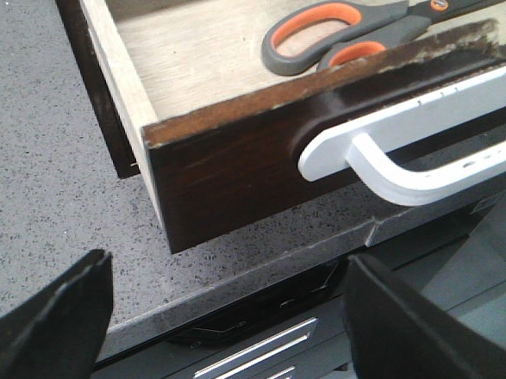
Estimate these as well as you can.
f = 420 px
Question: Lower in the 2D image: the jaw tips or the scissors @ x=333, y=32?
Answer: The jaw tips

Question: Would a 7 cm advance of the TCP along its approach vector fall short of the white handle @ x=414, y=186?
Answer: No

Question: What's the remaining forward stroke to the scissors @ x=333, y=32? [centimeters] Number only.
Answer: 19.1

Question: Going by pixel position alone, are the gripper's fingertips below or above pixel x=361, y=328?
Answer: Above

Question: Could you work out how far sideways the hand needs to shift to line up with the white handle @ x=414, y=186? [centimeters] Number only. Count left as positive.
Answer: -6.4

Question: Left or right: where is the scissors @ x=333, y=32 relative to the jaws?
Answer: right

